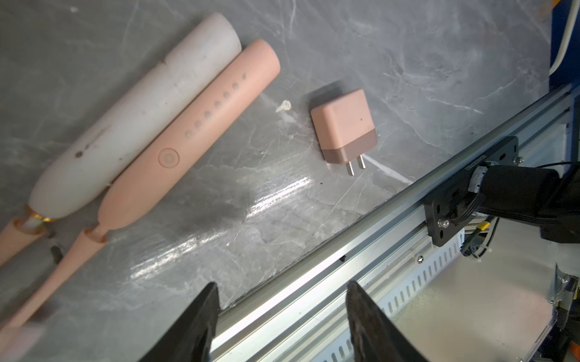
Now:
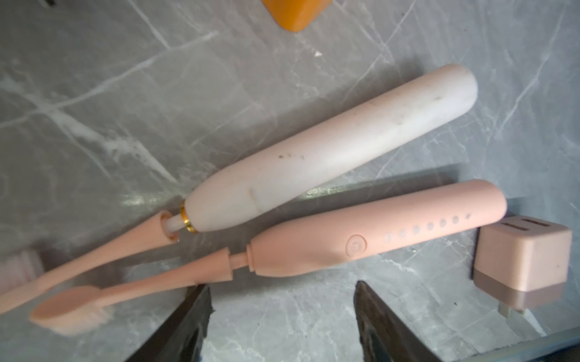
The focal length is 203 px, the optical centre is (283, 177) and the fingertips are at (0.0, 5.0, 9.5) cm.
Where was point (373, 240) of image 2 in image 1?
[180, 146]
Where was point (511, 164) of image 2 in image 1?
[315, 56]
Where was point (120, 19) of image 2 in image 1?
out of view
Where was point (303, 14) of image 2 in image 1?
out of view
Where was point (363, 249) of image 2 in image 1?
[178, 157]
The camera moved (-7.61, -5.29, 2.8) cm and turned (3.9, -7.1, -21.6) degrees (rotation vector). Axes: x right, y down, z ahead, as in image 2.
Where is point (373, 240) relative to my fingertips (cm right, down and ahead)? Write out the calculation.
Match in image 1: (180, 146)
Lens distortion: small
Corrected for the turn = (180, 146) rotated by (-3.9, 7.1, 21.6) degrees = (225, 132)
Disparity in x = 225 − 373 = -148 px
Pixels from centre = 225 − 283 = -58 px
Depth = (focal length × move right − pixels from centre × move ahead) / disparity = (203 × (-7.61) − (-58) × 2.8) / (-148) = (-1544.83 − (-162.4)) / (-148) = -1382.43 / (-148) = 9.3 cm
Right of the camera ≈ 4.1 cm
Down from the camera ≈ 2.7 cm
From the fingertips = (right, down, depth) − fingertips = (4.1, 2.7, 9.3) − (0.0, 5.0, 9.5) = (4.1, -2.3, -0.2) cm
If I closed now, would that point be between the fingertips? no
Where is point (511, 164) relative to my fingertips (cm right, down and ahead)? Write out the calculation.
Match in image 1: (315, 56)
Lens distortion: small
Corrected for the turn = (315, 56) rotated by (-3.9, 7.1, 21.6) degrees = (380, 94)
Disparity in x = 380 − 511 = -131 px
Pixels from centre = 380 − 283 = 97 px
Depth = (focal length × move right − pixels from centre × move ahead) / disparity = (203 × (-7.61) − 97 × 2.8) / (-131) = (-1544.83 − 271.6) / (-131) = -1816.43 / (-131) = 13.9 cm
Right of the camera = (x − centre x) × depth / focal length = (511 − 283) × 13.9 / 203 = 15.6 cm
Down from the camera = (y − centre y) × depth / focal length = (164 − 177) × 13.9 / 203 = -0.9 cm
From the fingertips = (right, down, depth) − fingertips = (15.6, -0.9, 13.9) − (0.0, 5.0, 9.5) = (15.6, -5.9, 4.4) cm
If I closed now, would that point be between the fingertips? no
